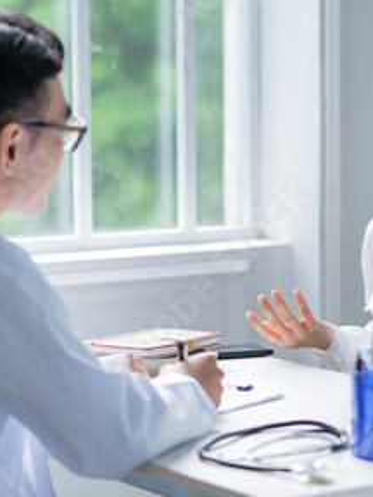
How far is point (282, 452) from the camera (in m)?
2.121
